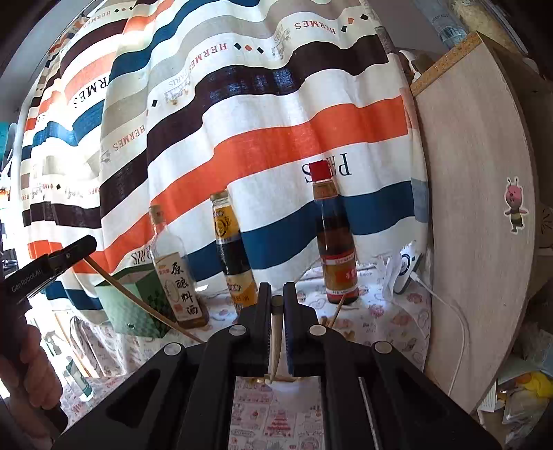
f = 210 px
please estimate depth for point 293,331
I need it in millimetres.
roughly 79 mm
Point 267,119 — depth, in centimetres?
roughly 30.8 cm
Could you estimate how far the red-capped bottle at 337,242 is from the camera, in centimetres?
roughly 35.0 cm
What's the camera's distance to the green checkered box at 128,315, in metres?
roughly 0.355 m
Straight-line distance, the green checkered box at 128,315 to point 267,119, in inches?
roughly 18.9 in
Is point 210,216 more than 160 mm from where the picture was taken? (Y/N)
Y
